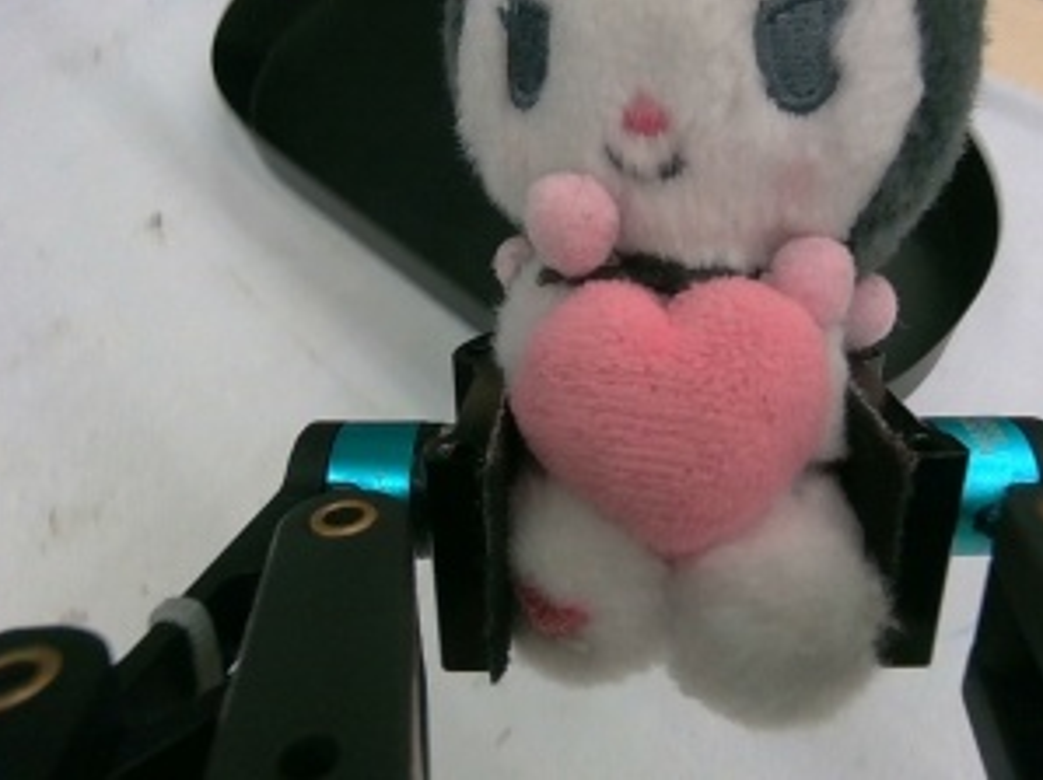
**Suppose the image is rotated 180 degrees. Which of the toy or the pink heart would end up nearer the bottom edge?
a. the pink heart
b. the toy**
b.

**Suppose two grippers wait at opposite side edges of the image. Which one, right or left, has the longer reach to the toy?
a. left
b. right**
a.

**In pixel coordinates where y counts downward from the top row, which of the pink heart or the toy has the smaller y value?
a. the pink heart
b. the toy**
b.

